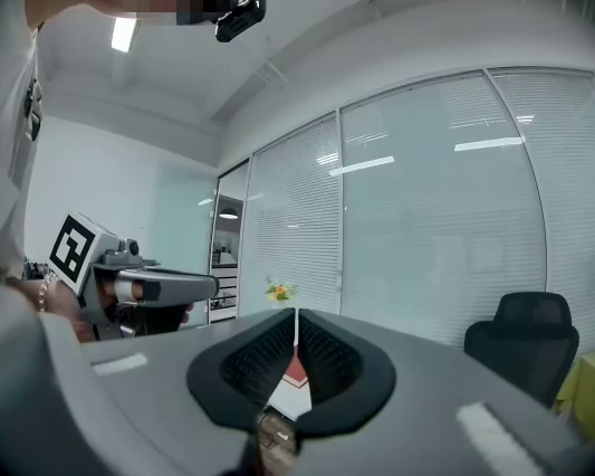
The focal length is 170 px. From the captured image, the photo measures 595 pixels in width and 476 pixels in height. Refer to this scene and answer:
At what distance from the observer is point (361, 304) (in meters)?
0.882

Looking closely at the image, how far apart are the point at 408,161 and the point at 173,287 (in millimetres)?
1061

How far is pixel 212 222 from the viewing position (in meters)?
2.326

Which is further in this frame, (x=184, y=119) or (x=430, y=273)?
(x=184, y=119)

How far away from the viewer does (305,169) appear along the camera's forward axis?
125.0 centimetres

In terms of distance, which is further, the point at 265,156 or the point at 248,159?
the point at 248,159

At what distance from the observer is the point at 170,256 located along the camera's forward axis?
1.903 meters

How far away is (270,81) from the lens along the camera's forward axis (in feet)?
5.331

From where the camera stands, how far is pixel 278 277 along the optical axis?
1308 millimetres

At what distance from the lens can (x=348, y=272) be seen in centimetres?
95.2

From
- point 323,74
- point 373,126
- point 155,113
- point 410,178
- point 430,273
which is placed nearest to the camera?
point 430,273

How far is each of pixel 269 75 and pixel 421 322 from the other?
9.093ft

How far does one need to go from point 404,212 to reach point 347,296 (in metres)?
0.558

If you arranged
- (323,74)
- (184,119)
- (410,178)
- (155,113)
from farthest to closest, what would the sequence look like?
(184,119)
(155,113)
(323,74)
(410,178)

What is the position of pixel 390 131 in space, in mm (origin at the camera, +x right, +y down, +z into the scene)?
(567, -639, 835)

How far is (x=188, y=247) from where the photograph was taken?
207.8 centimetres

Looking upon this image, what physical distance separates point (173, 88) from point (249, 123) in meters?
1.511

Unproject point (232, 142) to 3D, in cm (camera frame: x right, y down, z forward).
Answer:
(-94.7, -138.4, 214.5)

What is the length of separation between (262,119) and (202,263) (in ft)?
6.836

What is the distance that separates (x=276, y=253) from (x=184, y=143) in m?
2.199

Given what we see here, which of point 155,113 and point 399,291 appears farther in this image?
point 155,113

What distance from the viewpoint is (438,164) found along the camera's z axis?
2.176 feet

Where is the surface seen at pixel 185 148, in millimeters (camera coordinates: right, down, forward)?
(-1637, -1296, 1995)
